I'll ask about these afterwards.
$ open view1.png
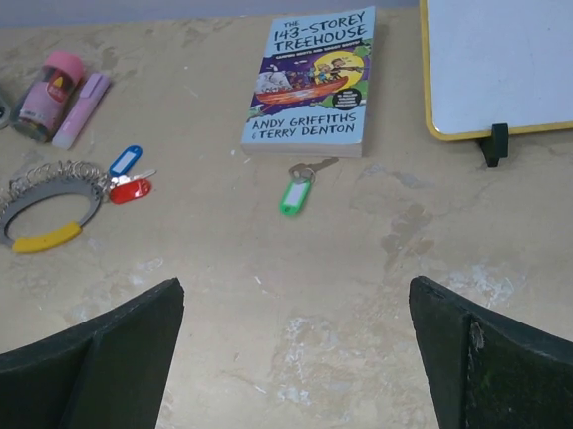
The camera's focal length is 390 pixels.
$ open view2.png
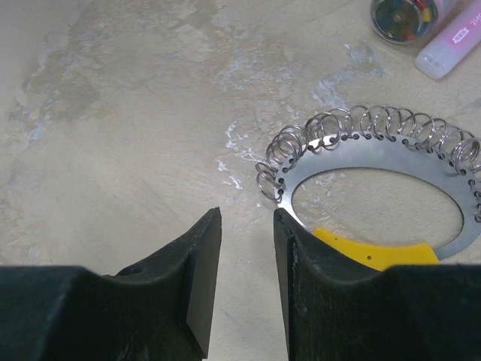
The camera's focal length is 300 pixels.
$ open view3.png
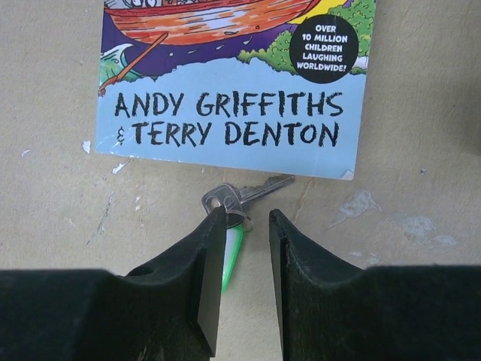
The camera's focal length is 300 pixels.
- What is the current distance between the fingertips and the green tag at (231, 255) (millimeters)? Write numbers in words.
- thirty millimetres
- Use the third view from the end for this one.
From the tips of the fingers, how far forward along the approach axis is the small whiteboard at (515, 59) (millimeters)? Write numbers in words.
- two hundred seventy millimetres
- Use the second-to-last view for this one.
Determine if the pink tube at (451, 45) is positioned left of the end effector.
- no
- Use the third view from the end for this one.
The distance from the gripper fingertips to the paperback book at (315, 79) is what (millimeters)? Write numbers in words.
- three hundred fifty-four millimetres
